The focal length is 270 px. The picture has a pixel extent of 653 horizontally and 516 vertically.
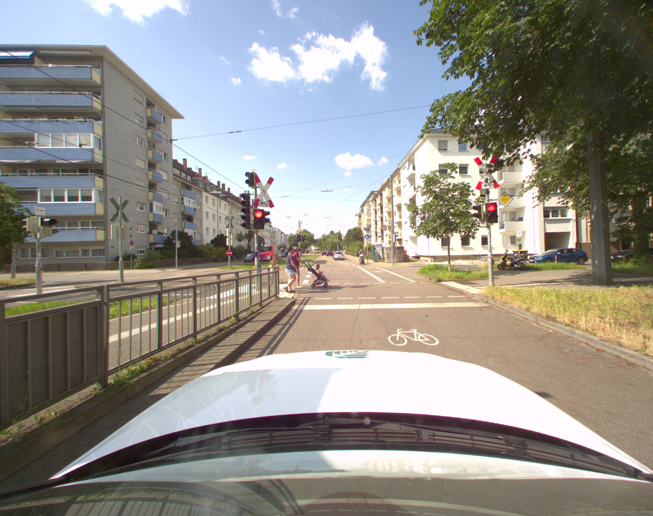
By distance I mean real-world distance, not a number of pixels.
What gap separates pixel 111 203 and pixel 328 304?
13.6 metres

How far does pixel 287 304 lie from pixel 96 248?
32711mm

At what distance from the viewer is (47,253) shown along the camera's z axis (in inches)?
1208

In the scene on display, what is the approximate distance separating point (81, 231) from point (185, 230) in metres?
18.2

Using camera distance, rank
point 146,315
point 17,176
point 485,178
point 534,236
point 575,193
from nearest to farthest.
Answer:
point 146,315, point 485,178, point 575,193, point 534,236, point 17,176

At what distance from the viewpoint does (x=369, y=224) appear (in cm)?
7465

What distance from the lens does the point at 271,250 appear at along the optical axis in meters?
48.3

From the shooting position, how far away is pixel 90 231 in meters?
28.8

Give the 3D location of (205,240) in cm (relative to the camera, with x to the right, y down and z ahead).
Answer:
(-2370, -339, 5518)

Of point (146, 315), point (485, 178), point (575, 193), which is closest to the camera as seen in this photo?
point (146, 315)

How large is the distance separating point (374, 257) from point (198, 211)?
1478 inches

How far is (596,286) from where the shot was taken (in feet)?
25.9

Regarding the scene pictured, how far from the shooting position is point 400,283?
38.0 feet

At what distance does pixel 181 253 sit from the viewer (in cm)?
3742

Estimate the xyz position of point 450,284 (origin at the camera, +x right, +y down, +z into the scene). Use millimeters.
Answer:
(5156, 1073, 10827)

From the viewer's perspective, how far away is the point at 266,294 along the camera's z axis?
7.40m

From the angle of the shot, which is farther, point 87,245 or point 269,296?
point 87,245

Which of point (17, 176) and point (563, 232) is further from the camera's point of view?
point (17, 176)

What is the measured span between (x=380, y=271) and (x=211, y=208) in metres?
49.5

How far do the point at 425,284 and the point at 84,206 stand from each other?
34078mm

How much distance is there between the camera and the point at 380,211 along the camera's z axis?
5778 centimetres

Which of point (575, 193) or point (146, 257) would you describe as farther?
point (146, 257)

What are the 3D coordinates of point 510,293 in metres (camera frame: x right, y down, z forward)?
(4.91, 0.92, 6.87)
